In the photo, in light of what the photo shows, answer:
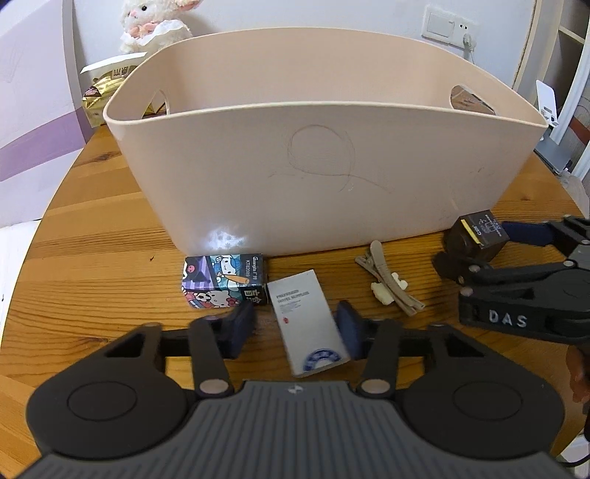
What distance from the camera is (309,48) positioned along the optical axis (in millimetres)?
232

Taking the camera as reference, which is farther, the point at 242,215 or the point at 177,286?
the point at 177,286

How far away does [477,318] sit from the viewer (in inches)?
4.63

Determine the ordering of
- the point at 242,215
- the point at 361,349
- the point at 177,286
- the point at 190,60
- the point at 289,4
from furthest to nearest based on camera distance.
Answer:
the point at 289,4 > the point at 190,60 > the point at 177,286 > the point at 242,215 > the point at 361,349

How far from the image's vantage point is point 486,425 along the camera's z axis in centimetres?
3.8

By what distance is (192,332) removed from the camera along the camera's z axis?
88mm

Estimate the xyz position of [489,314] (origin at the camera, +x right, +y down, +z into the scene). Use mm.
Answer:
(97, 37, 108)

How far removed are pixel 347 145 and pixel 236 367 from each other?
13.0cm

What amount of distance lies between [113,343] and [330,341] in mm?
107

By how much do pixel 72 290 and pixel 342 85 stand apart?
33.3 centimetres

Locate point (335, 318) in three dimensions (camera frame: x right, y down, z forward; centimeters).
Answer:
(2.4, 4.8, 16.1)

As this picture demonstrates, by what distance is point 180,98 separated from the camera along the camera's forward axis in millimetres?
221

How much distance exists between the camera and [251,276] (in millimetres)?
156

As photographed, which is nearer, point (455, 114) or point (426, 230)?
point (455, 114)

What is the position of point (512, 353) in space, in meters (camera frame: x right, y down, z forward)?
(0.159, 0.083, 0.142)

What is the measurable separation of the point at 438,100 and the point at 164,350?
0.335 metres

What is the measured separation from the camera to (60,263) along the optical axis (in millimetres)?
180

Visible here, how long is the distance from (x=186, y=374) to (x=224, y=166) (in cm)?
11.8

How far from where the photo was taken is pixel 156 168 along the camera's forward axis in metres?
0.106

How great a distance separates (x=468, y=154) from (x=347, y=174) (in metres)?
0.071

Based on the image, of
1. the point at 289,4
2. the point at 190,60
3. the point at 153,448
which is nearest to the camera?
the point at 153,448

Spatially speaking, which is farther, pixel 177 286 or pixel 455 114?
pixel 177 286

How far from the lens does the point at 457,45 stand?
47.7cm
